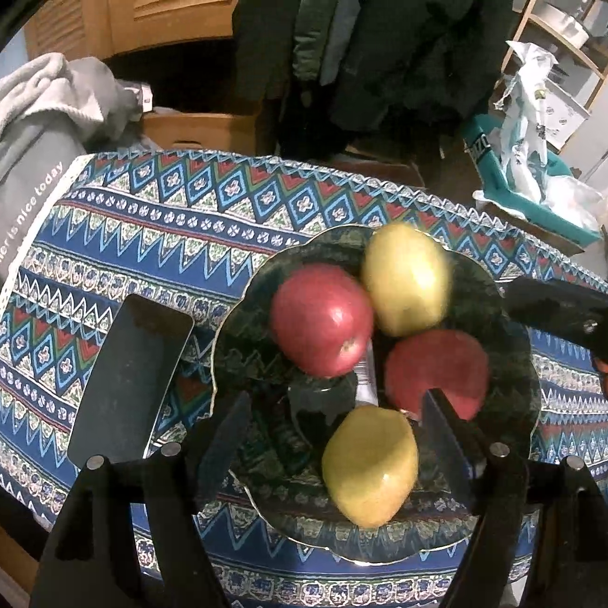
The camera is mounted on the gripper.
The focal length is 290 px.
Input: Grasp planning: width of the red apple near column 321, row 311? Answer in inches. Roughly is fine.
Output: 3
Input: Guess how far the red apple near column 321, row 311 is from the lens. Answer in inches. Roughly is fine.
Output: 6
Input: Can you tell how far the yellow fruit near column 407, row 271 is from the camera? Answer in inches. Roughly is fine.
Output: 7
